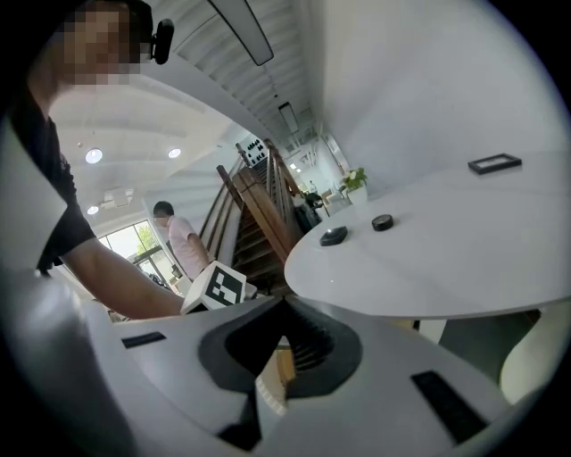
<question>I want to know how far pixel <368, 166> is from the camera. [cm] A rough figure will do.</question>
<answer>Relative to the camera, pixel <368, 166> sits at a depth of 173 centimeters.</answer>
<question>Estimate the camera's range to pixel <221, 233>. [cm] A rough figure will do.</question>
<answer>Pixel <221, 233> appears at a camera distance of 235 centimeters.</answer>
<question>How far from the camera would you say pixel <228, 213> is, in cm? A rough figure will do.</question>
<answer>Along the camera's viewing axis, pixel <228, 213> is 276 centimeters out.</answer>
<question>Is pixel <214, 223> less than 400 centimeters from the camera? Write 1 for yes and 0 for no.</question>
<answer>1</answer>
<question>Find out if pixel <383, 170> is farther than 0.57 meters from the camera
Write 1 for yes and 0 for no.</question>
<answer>1</answer>
